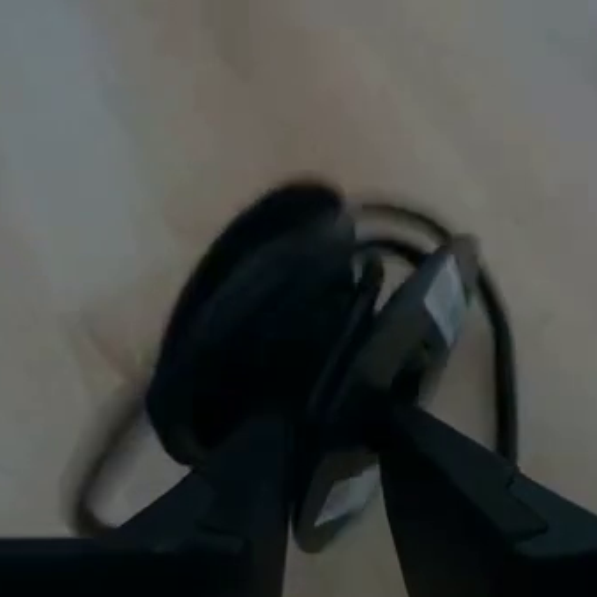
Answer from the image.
Measured from the fingertips, the black reel seen at (287,338) is 0.8 inches away.
